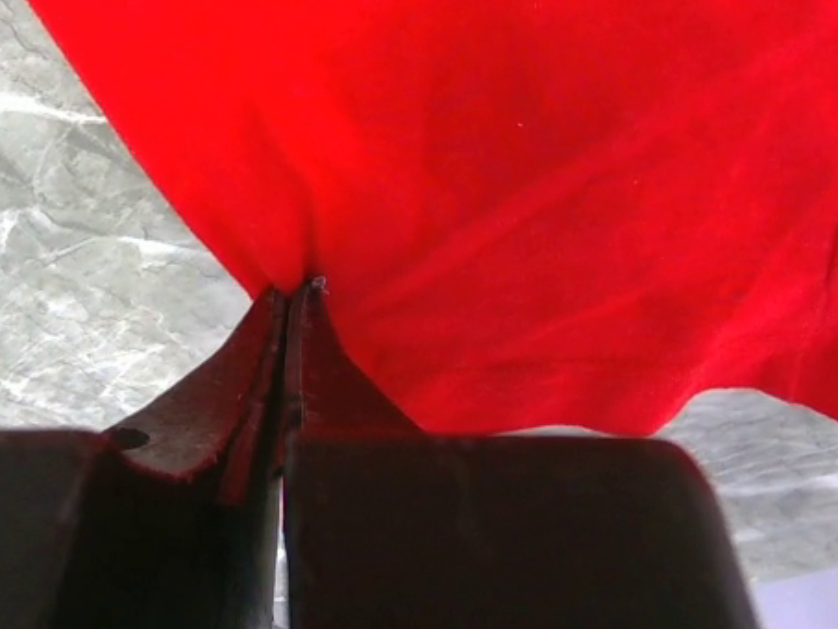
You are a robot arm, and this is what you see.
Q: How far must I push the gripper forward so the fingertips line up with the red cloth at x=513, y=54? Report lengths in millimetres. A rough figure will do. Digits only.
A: 8
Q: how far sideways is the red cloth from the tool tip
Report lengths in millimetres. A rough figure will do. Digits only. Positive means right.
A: 35
